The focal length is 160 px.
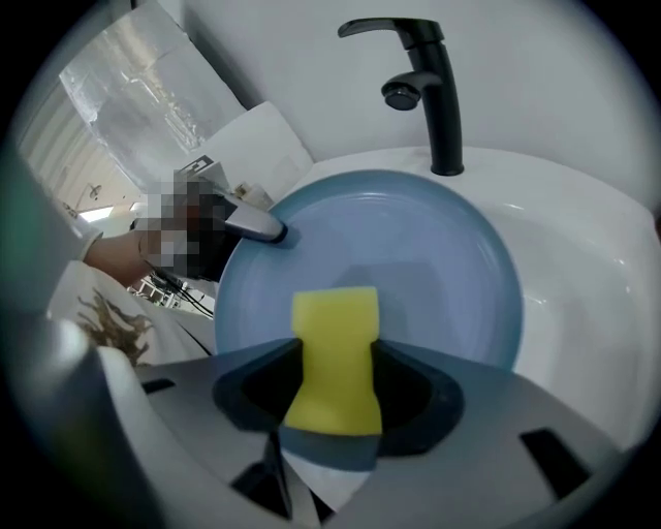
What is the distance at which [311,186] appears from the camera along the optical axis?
16.2 centimetres

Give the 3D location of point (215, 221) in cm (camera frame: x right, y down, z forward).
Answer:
(-12.1, -4.2, 13.2)

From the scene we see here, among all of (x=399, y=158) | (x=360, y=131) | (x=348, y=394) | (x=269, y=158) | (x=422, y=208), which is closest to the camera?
(x=348, y=394)

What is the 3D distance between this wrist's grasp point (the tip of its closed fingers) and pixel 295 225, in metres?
0.12

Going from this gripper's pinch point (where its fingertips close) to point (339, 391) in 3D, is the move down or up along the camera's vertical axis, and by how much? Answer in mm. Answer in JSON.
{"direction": "down", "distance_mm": 34}

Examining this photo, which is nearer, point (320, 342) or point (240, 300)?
point (320, 342)

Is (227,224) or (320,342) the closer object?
(320,342)

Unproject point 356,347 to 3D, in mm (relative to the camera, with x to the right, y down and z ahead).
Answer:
(14, 52, 89)

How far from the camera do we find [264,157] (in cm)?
33.7

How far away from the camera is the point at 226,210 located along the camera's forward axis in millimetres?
133

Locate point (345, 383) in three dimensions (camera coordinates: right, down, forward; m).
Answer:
(0.007, 0.080, 0.089)

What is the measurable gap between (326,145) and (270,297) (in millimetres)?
394

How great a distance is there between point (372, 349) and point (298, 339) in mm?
48

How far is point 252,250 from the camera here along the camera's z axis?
0.15m

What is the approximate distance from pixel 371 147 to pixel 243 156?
30.7 cm

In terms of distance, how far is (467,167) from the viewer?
150 mm

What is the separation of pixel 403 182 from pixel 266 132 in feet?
1.31

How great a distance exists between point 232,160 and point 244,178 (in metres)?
0.05

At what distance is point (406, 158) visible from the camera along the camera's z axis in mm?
215

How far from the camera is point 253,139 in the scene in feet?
1.00

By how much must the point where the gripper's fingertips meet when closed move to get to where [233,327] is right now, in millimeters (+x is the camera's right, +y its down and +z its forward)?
(-90, 8, 22)

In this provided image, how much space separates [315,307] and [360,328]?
0.108 ft

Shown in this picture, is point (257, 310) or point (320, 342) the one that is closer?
point (320, 342)

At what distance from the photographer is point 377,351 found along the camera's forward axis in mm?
83

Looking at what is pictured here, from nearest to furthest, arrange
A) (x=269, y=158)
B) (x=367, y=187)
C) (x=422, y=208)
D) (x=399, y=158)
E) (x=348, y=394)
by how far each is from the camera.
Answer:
(x=348, y=394)
(x=422, y=208)
(x=367, y=187)
(x=399, y=158)
(x=269, y=158)

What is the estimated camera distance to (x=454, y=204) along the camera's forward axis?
0.11 metres

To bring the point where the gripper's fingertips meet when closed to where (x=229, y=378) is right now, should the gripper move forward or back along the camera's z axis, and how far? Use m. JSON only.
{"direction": "back", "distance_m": 0.063}
